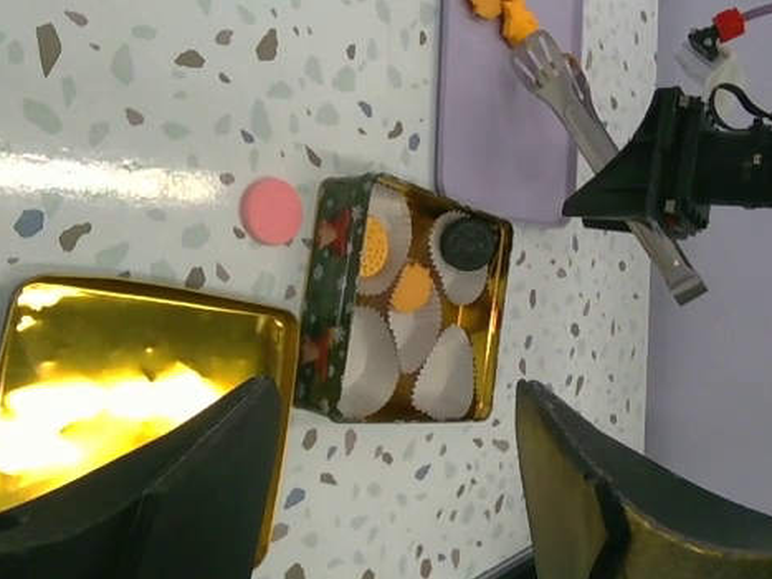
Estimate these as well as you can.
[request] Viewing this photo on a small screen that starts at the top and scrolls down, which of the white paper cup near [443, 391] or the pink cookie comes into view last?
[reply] the white paper cup
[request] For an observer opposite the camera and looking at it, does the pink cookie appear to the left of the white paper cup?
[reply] no
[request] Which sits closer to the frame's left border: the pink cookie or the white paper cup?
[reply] the pink cookie
